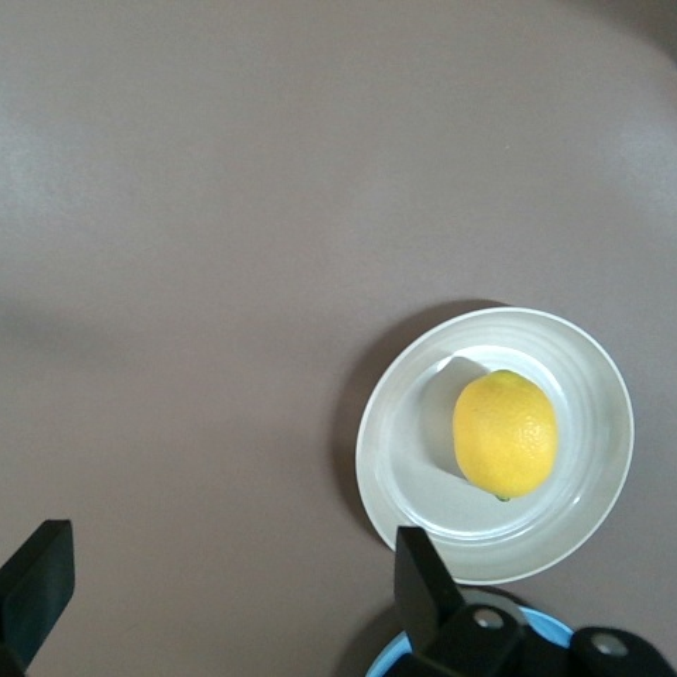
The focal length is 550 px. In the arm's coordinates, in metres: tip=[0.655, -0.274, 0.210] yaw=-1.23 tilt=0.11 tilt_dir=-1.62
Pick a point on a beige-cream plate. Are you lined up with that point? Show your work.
Beige-cream plate: at (583, 382)
Where the gripper would land: (224, 397)
Gap right in the picture ~ 0.251 m
Gap up in the picture ~ 0.003 m
Picture right, in the arm's axes = (cos(yaw), sin(yaw)) = (cos(-1.23), sin(-1.23)) = (0.334, -0.942)
Picture up, in the arm's axes = (-sin(yaw), cos(yaw)) = (0.942, 0.334)
Move = gap right * picture right + gap up * picture up = 0.251 * (0.334, -0.942) + 0.003 * (0.942, 0.334) = (0.087, -0.235) m
New position = tip + move = (0.655, -0.274) + (0.087, -0.235) = (0.742, -0.509) m
Distance to move = sqrt(0.087**2 + (-0.235)**2) = 0.251 m
Lined up (within 0.02 m)? 0.251 >= 0.02, so no
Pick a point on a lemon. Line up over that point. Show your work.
Lemon: at (504, 433)
Where the gripper would land: (224, 397)
Gap right in the picture ~ 0.168 m
Gap up in the picture ~ -0.016 m
Picture right, in the arm's axes = (cos(yaw), sin(yaw)) = (cos(-1.23), sin(-1.23)) = (0.334, -0.942)
Picture up, in the arm's axes = (-sin(yaw), cos(yaw)) = (0.942, 0.334)
Move = gap right * picture right + gap up * picture up = 0.168 * (0.334, -0.942) + (-0.016) * (0.942, 0.334) = (0.041, -0.164) m
New position = tip + move = (0.655, -0.274) + (0.041, -0.164) = (0.696, -0.438) m
Distance to move = sqrt(0.041**2 + (-0.164)**2) = 0.169 m
Lined up before moving (within 0.02 m)? 0.169 >= 0.02, so no
